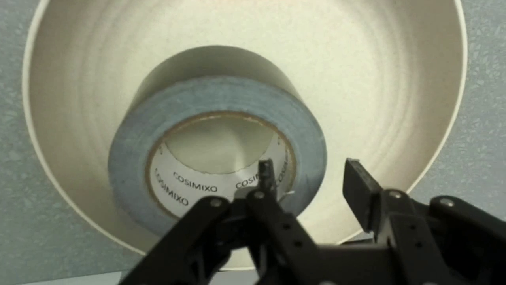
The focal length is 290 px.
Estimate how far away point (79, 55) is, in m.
0.157
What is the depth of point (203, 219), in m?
0.107
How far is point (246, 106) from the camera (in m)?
0.130
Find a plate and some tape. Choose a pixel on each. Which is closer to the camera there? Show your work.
Plate: at (380, 71), depth ≈ 19.0 cm
Tape: at (213, 93), depth ≈ 12.5 cm
Comparison: 12.5 < 19.0
Closer to the camera: tape
